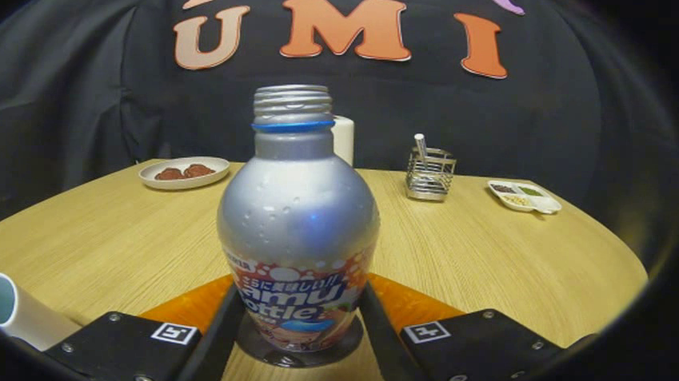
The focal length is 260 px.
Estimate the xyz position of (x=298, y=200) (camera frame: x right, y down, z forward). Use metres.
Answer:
(-0.013, 0.004, 0.085)

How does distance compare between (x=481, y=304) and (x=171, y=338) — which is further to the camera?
(x=481, y=304)

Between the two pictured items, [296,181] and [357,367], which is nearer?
[296,181]

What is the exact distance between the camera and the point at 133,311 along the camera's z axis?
15.6 centimetres

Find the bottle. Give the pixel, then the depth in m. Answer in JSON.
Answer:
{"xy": [297, 233], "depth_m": 0.083}

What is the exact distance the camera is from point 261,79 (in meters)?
0.624

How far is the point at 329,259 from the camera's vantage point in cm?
8.9

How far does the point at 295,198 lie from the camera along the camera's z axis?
85 mm

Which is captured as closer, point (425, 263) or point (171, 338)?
point (171, 338)

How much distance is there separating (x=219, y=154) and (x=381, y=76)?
0.525 meters

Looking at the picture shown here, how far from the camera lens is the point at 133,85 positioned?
0.565m

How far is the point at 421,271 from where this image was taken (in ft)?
0.957

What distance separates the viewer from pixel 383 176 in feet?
2.102

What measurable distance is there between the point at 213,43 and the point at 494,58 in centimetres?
81.1

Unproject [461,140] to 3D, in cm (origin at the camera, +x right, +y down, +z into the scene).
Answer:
(33.9, -15.4, 65.5)

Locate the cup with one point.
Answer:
[11,309]

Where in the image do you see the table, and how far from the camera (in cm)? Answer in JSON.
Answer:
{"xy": [479, 257], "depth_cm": 31.4}

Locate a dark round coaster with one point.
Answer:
(297, 359)

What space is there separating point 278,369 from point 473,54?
2.693 ft

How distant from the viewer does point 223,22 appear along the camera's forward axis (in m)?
0.556

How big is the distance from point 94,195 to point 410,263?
59.0 cm
